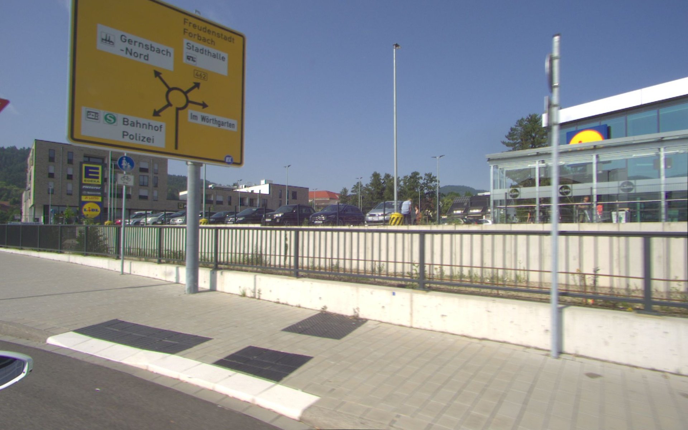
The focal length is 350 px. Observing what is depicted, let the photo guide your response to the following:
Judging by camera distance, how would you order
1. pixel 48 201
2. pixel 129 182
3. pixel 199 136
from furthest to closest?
pixel 48 201
pixel 129 182
pixel 199 136

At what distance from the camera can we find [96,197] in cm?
4392

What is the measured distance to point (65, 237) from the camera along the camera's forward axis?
1320 cm

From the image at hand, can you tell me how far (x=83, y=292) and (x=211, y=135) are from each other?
3924 millimetres

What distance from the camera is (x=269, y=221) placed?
1974 cm

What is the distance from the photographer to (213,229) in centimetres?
2228

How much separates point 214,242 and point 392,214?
12292 mm

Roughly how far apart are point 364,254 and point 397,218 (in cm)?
217

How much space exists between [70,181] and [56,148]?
257 inches

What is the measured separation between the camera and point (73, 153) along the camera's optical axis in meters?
72.4

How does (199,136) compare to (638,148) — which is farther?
(638,148)

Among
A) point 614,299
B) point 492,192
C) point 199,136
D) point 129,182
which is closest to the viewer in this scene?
point 199,136

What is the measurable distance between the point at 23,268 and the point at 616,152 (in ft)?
60.3

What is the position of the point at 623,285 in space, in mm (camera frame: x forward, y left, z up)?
(10506, -8331, -1825)

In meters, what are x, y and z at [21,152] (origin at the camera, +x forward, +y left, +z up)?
(6.69, 6.14, 1.27)

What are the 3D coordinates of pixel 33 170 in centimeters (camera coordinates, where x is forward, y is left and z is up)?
(7773, 6860, 1098)

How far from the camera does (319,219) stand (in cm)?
1772

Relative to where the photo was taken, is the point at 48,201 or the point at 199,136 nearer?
the point at 199,136

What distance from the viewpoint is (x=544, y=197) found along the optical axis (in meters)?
12.4

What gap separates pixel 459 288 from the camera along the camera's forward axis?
10.5 metres

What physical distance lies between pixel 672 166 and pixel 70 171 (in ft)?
298

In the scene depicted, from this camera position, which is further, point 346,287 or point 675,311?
point 346,287

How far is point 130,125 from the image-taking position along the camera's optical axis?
6383 millimetres
